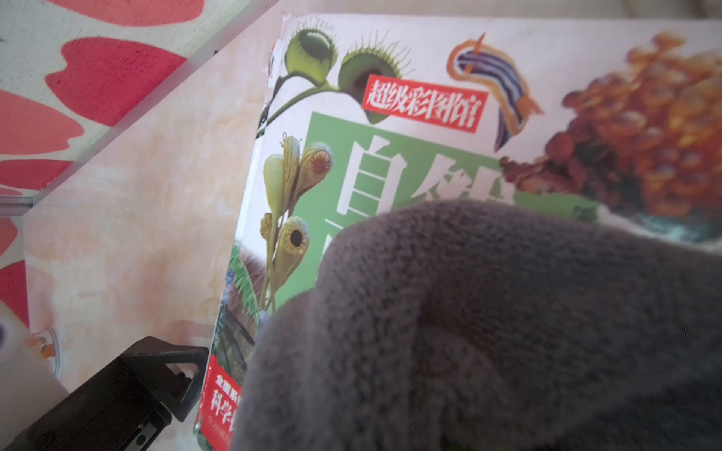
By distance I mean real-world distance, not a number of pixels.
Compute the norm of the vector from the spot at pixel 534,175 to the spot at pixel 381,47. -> 72 millimeters
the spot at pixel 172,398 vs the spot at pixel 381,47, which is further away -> The spot at pixel 172,398
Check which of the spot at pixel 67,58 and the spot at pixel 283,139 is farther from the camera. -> The spot at pixel 67,58
